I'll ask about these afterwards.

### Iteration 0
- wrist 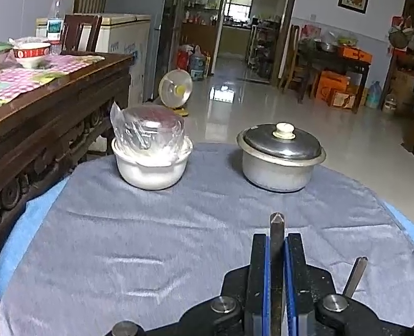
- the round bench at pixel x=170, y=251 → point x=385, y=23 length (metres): 5.20

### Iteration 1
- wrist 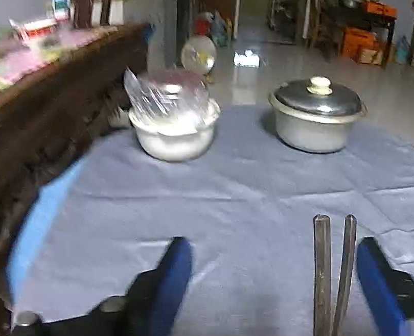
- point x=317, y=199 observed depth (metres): 0.52
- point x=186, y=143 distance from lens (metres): 0.60
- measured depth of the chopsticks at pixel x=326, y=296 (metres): 0.18
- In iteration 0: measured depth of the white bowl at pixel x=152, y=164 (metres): 0.63
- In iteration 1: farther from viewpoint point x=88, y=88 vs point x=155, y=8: point x=155, y=8
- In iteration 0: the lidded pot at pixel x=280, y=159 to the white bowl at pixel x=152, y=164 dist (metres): 0.28
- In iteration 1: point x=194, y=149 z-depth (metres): 0.62
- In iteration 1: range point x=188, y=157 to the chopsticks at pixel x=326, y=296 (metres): 0.47
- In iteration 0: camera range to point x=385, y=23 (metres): 4.09
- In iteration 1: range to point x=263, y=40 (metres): 4.51
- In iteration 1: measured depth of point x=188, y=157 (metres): 0.62
